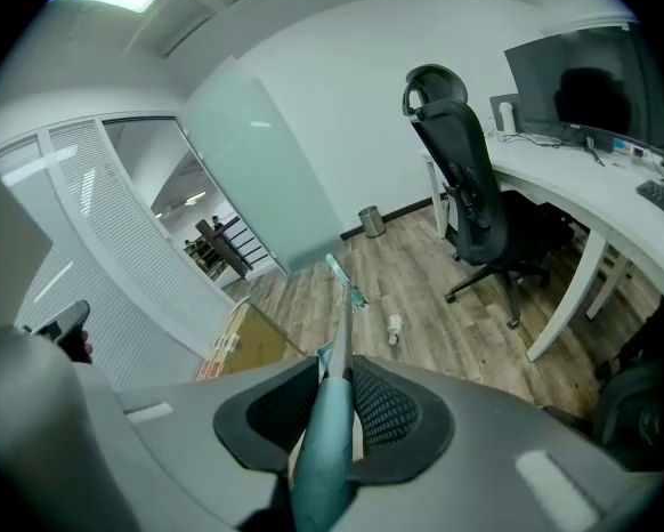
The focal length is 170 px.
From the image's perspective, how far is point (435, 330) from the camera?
2.780 ft

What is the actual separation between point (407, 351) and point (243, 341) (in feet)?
3.260

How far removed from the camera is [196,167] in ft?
13.265

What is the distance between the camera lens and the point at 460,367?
2.094 ft

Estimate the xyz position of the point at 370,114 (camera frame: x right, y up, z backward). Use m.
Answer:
(0.372, 1.521, -1.387)

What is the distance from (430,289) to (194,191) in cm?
653.3

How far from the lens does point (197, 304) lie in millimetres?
1041

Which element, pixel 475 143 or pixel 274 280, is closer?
pixel 475 143

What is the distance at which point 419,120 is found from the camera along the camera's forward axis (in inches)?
18.03

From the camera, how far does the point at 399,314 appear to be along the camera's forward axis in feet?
3.437

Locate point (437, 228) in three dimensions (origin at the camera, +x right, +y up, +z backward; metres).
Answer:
(1.025, 0.368, -1.500)

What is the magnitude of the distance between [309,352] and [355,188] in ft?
5.614

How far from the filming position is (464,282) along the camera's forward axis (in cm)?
84.6

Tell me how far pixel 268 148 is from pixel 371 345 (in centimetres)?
188.7

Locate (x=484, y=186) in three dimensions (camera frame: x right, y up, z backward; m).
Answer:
(0.485, 0.259, -0.413)

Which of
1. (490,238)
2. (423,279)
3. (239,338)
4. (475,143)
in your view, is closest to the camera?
(475,143)

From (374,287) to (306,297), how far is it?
2.323 ft

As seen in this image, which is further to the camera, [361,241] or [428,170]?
[361,241]

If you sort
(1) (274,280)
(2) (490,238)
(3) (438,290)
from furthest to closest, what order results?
(1) (274,280), (3) (438,290), (2) (490,238)

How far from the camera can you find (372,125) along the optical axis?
144.5cm

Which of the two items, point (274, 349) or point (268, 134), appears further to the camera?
point (268, 134)

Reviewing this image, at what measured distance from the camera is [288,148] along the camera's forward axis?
145.3 cm

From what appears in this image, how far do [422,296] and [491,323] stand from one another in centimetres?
45.4
